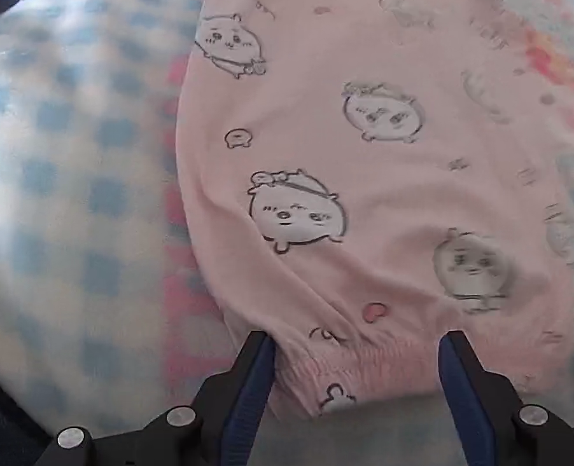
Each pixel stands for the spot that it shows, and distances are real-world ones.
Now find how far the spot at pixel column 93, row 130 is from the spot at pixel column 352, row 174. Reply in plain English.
A string stretched from the spot at pixel column 352, row 174 to the spot at pixel column 93, row 130 would measure 0.113 meters.
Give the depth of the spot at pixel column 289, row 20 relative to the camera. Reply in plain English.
Along the camera's viewing axis, the spot at pixel column 289, row 20 is 0.218 meters out.
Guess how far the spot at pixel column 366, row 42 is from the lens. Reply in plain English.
The camera's distance to the spot at pixel column 366, row 42 comes out to 0.222 meters.
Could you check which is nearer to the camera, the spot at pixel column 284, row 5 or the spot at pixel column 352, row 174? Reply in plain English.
Of the spot at pixel column 284, row 5 and the spot at pixel column 352, row 174, the one in front from the camera's view is the spot at pixel column 352, row 174.
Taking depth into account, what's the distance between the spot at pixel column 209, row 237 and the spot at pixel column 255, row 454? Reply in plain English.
The spot at pixel column 209, row 237 and the spot at pixel column 255, row 454 sit about 0.082 meters from each other.
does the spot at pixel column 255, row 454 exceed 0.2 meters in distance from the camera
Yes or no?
no
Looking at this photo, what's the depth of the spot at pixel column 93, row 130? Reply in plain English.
The camera is separated from the spot at pixel column 93, row 130 by 0.145 meters.
